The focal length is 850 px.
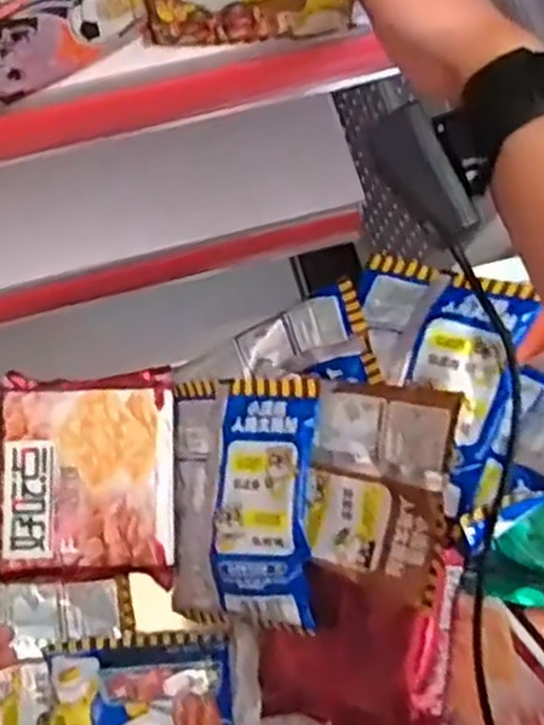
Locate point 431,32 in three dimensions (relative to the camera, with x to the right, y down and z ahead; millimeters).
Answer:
(76, -159, 413)

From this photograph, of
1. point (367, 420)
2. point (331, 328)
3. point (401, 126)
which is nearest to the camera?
point (401, 126)

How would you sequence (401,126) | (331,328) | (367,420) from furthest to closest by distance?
(331,328) → (367,420) → (401,126)

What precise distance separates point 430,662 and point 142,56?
401 mm

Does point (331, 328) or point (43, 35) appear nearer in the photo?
point (43, 35)

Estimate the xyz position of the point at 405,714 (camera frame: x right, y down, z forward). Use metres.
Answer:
(0.081, 0.216, 0.527)

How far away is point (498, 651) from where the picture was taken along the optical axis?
0.522m

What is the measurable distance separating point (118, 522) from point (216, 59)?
30.4 cm

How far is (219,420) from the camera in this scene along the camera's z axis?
56.8 centimetres

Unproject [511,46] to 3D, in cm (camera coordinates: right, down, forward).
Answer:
(10.9, -14.5, 39.7)

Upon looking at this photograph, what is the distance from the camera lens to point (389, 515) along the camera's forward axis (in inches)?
20.32

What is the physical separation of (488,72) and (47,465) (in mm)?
368

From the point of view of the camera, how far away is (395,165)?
418 mm

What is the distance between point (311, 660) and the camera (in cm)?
54.4

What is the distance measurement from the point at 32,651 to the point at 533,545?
333mm

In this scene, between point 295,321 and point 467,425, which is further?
point 295,321

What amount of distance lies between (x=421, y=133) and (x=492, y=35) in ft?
0.175

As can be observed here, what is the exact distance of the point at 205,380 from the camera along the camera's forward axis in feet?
1.921

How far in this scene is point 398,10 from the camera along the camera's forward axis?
16.42 inches

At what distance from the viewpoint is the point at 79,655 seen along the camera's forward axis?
22.04 inches

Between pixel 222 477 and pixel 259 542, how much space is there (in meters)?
0.053

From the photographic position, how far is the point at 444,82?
421mm

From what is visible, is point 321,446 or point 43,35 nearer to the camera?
point 43,35
